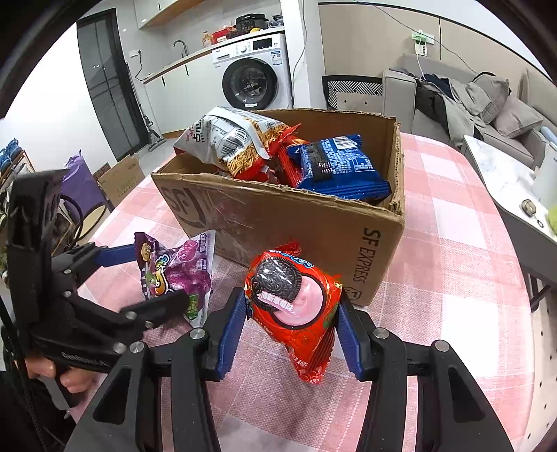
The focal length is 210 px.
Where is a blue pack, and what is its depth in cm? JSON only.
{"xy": [337, 167], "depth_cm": 13.2}
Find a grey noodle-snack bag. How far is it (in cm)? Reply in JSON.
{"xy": [226, 138], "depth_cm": 14.3}
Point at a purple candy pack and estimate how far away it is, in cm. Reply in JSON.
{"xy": [181, 267], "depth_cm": 15.1}
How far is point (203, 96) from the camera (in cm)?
173.8
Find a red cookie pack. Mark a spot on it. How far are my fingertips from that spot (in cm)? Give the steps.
Where the fingertips would meet: at (289, 299), depth ≈ 12.9 cm
Red cookie pack: at (292, 298), depth ≈ 9.8 cm
Ahead = object depth - fingertip depth = 9.8 - 12.9 = -3.1 cm
Right of the fingertips ≈ 0.1 cm
Down from the fingertips ≈ -0.9 cm
Total distance = √(ahead² + right² + down²) = √((-3.1)² + 0.1² + (-0.9)²) = 3.2 cm
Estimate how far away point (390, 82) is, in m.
0.976
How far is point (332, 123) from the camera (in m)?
0.200
